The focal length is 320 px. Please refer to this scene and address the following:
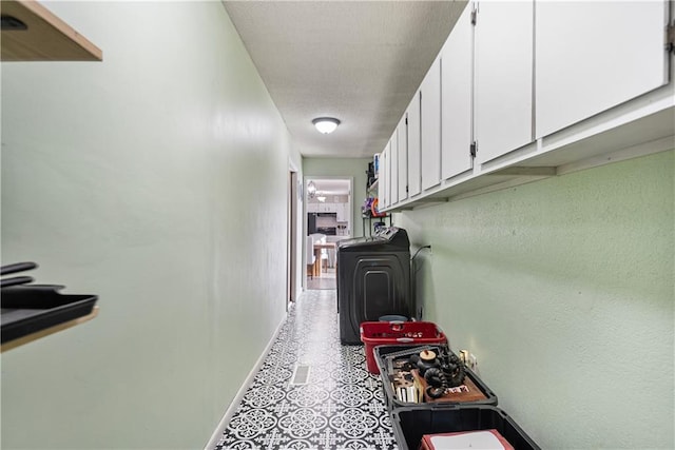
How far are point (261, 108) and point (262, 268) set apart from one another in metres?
1.35

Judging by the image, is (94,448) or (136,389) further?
(136,389)

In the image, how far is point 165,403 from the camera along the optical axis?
4.00 feet

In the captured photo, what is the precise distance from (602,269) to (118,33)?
1571mm

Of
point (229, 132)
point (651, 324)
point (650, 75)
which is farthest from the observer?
point (229, 132)

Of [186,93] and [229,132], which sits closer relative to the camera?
[186,93]

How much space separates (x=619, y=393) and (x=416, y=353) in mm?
1284

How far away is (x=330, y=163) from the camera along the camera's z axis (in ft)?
19.0

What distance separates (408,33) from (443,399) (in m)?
2.10

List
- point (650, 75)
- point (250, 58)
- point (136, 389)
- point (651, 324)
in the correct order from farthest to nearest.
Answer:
point (250, 58) → point (136, 389) → point (651, 324) → point (650, 75)

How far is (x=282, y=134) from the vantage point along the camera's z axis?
12.2 feet

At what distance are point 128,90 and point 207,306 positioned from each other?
3.32ft

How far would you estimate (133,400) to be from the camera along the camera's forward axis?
104cm

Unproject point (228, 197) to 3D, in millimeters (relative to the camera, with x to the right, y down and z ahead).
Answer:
(-642, -161, 1890)

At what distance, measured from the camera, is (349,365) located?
2.65 m

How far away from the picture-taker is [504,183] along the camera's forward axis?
4.77ft

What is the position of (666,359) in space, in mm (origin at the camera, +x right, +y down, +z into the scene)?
(756, 311, 740)

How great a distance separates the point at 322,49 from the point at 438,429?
2.33 meters

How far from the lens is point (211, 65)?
5.43 ft

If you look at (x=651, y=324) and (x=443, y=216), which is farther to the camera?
(x=443, y=216)

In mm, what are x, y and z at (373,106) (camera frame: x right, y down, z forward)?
(372, -1206, 3281)

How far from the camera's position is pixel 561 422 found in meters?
1.07

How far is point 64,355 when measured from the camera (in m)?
0.78
